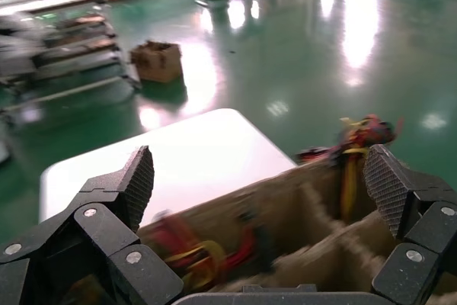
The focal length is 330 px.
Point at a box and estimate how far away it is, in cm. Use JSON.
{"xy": [155, 56], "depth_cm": 280.3}
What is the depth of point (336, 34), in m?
3.63
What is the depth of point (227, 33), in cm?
398.6
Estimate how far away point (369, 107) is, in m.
2.36
